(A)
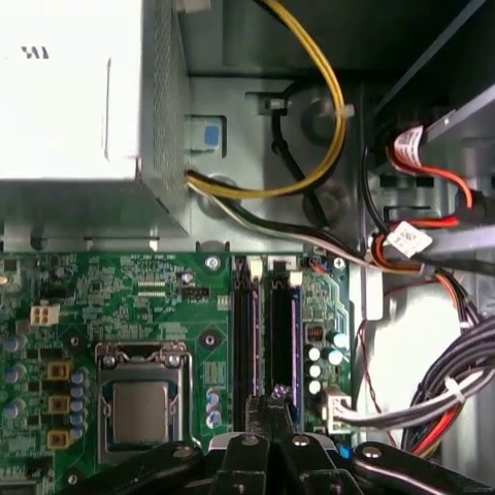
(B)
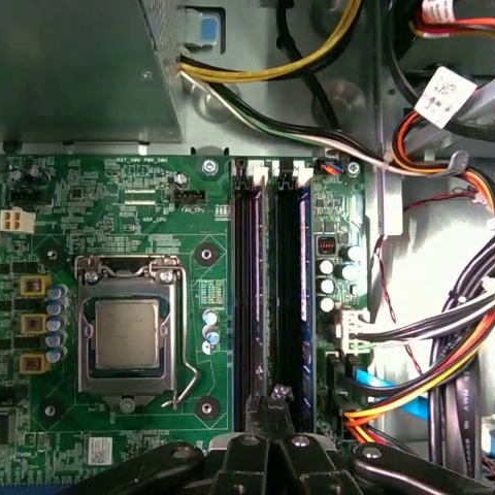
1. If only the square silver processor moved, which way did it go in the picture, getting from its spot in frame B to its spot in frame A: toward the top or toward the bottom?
toward the bottom
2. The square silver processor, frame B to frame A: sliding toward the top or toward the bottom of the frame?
toward the bottom
